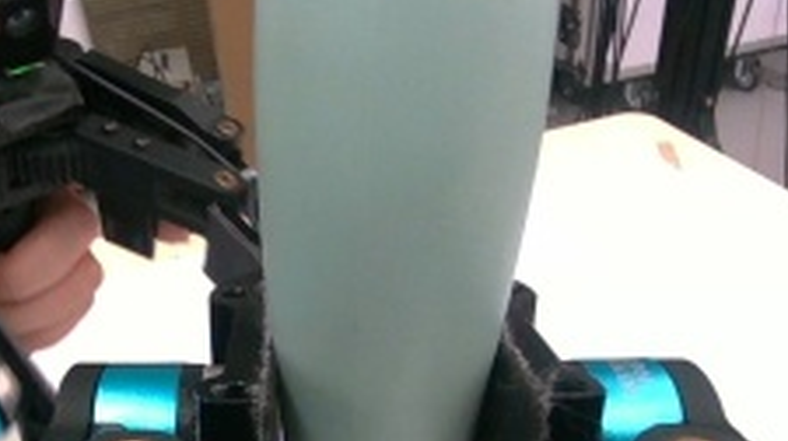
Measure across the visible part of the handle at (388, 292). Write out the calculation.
Actual size ≈ 2.5 cm
Edge pixels: (267, 292), (506, 292)
Size in the image = 506 - 267 = 239 px
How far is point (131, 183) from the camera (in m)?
0.21
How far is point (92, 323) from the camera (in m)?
0.52
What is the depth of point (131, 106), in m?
0.22
